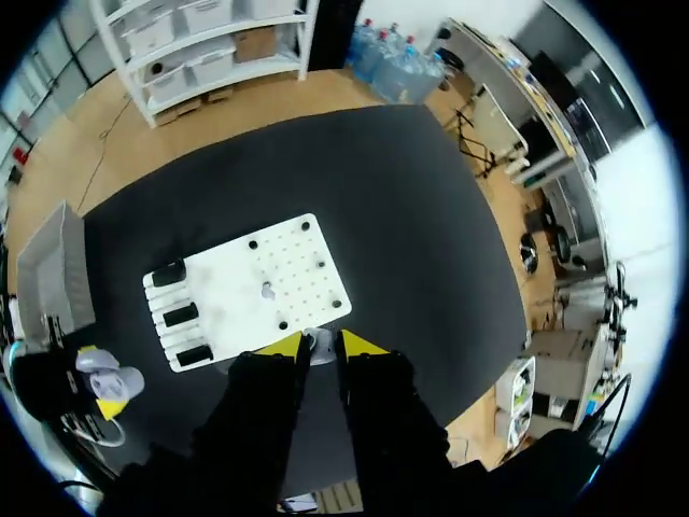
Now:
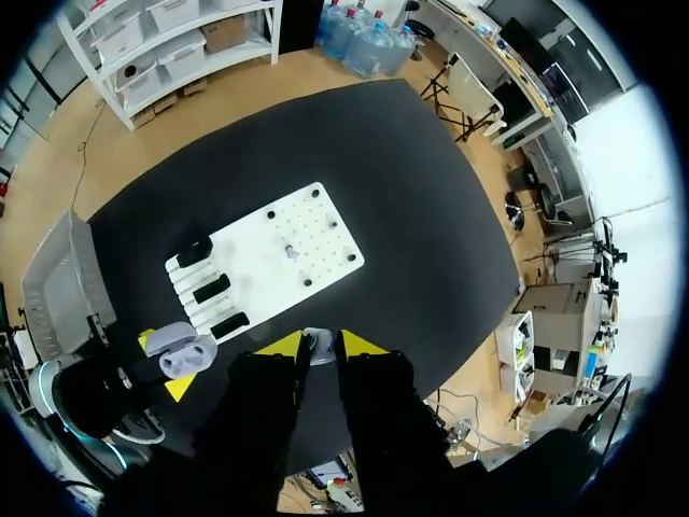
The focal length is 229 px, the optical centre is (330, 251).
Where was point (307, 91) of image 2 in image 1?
[330, 111]
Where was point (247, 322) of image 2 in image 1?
[211, 356]
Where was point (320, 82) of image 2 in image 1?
[344, 103]
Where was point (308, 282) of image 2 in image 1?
[284, 325]
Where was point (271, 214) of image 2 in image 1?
[253, 244]
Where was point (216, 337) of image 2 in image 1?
[181, 364]
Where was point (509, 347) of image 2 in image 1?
[508, 393]
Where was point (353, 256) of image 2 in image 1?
[339, 303]
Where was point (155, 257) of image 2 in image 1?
[137, 269]
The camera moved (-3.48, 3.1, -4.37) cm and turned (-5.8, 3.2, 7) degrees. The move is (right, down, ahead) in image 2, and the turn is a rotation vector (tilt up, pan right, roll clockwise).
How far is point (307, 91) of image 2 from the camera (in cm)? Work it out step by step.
Match in image 1: (330, 111)
Lens distortion: too large to triangulate
Depth by eye ≈ 124.9 cm
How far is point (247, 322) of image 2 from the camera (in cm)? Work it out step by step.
Match in image 1: (211, 356)
Lens distortion: too large to triangulate
Depth by eye ≈ 29.1 cm
